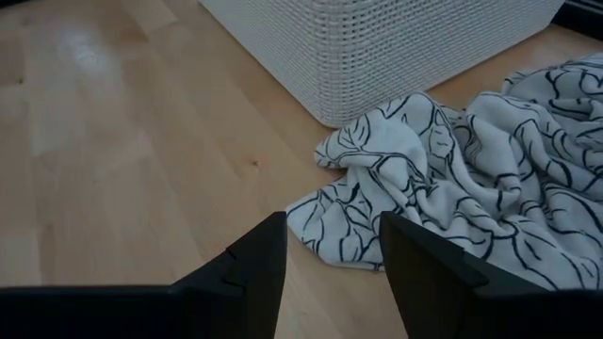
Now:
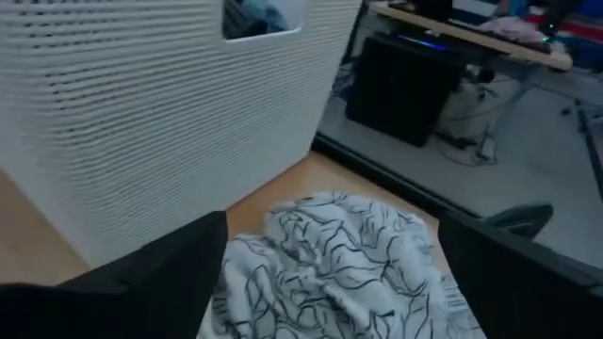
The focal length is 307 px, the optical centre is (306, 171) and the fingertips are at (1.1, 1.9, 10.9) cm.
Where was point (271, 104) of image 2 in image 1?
out of view
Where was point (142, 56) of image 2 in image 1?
out of view
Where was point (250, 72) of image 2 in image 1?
out of view
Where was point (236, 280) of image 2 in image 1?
[493, 132]
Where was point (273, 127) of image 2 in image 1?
out of view
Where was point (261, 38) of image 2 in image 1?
out of view
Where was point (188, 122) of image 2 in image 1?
out of view
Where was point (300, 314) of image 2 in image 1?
[594, 180]
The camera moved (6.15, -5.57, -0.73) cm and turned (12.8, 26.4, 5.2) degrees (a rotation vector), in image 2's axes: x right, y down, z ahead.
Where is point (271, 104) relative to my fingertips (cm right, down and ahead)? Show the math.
Match in image 1: out of view, so can't triangulate
Estimated depth ≈ 26.4 cm
Right of the camera = (x - centre x) · depth / focal length = (271 - 306) · 26.4 / 307 = -3.0 cm
Down from the camera = (y - centre y) · depth / focal length = (104 - 171) · 26.4 / 307 = -5.8 cm
Offset = (right, down, depth) - fingertips = (-3.0, -5.8, 26.4) - (1.1, 1.9, 10.9) = (-4.1, -7.7, 15.5) cm
Between the fingers? no
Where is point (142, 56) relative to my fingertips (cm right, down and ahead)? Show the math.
Match in image 1: out of view, so can't triangulate
Estimated depth ≈ 14.8 cm
Right of the camera = (x - centre x) · depth / focal length = (142 - 306) · 14.8 / 307 = -7.9 cm
Down from the camera = (y - centre y) · depth / focal length = (56 - 171) · 14.8 / 307 = -5.5 cm
Offset = (right, down, depth) - fingertips = (-7.9, -5.5, 14.8) - (1.1, 1.9, 10.9) = (-9.0, -7.4, 3.9) cm
Between the fingers? no
